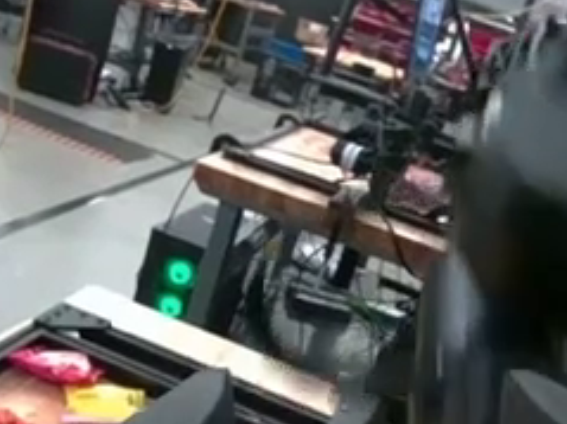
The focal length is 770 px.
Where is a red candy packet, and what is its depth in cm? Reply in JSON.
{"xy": [60, 365], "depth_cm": 73.1}
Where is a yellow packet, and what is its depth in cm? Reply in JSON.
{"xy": [98, 403], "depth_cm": 70.8}
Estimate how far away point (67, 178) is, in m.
4.266
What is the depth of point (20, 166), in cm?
419.7
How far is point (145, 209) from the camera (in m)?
4.197
